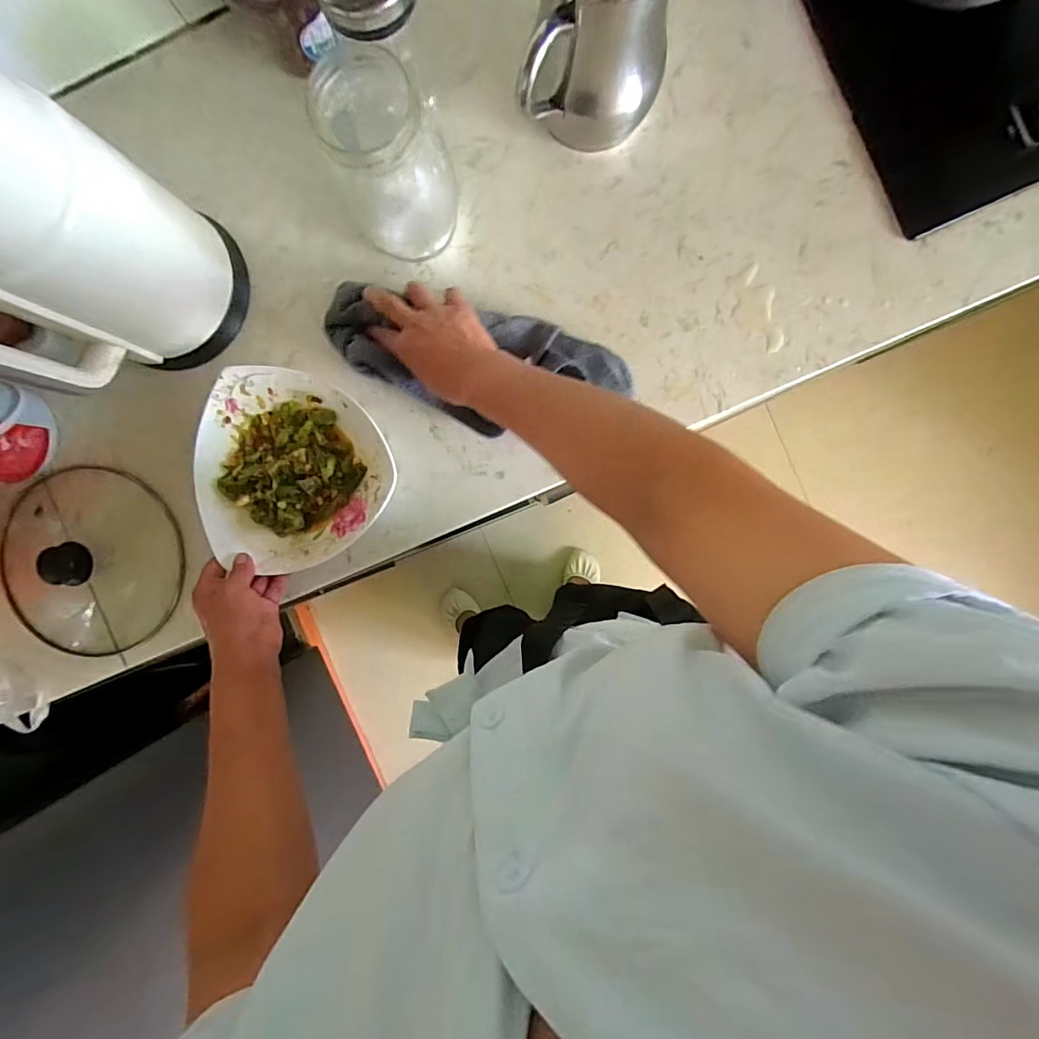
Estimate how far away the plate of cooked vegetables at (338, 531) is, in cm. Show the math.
Edge pixels: (279, 367), (279, 576)
Actual size ≈ 20.4 cm
Size in the image = 576 - 367 = 209 px
Focal length ≈ 490 px
Depth = focal length · actual size / size in the image = 490 · 20.4 / 209 = 47.8 cm
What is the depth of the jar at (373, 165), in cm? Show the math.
Edge pixels: (337, 42), (433, 258)
Actual size ≈ 20.4 cm
Size in the image = √((433 - 337)² + (258 - 42)²) = 236 px
Depth = focal length · actual size / size in the image = 490 · 20.4 / 236 = 42.4 cm
